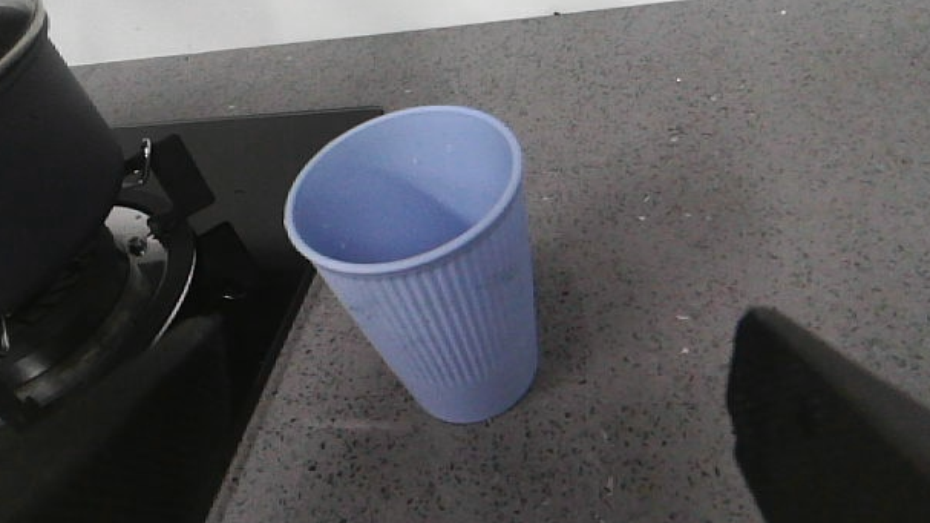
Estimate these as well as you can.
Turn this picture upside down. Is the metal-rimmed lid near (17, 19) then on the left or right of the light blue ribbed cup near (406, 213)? Right.
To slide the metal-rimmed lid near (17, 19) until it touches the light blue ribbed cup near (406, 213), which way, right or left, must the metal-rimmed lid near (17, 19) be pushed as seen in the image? Right.
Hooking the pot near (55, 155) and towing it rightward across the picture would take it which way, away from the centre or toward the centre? Toward the centre.
